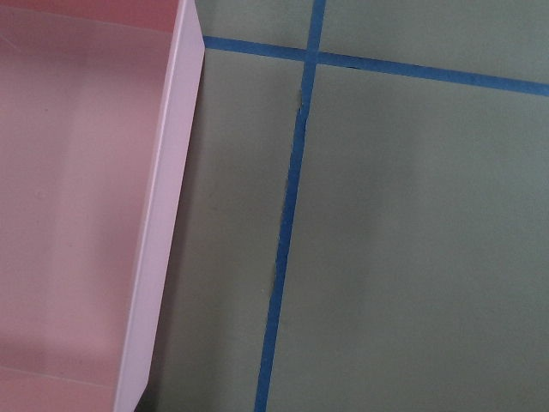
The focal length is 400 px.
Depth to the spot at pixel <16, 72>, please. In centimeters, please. ~33.3cm
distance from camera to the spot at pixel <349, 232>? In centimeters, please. ~33.5cm
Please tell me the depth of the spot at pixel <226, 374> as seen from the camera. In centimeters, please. ~33.4cm
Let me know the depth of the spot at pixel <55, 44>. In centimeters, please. ~33.3cm
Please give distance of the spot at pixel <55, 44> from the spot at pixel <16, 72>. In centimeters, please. ~4.0cm
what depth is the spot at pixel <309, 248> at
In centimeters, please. ~33.5cm
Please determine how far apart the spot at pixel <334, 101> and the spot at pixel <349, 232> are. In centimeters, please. ~11.1cm
